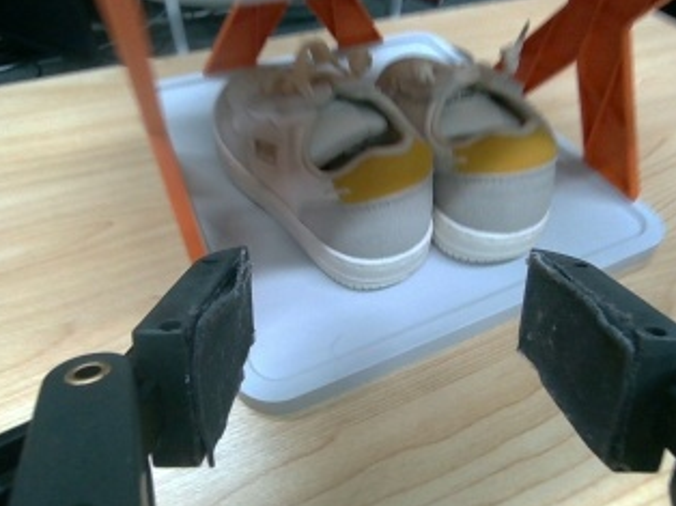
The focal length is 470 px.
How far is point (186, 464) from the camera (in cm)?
7.3
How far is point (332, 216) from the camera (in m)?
0.20
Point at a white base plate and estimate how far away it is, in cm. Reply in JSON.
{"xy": [341, 334], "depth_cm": 20.9}
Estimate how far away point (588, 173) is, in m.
0.28
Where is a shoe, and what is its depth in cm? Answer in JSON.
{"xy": [324, 151], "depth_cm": 20.3}
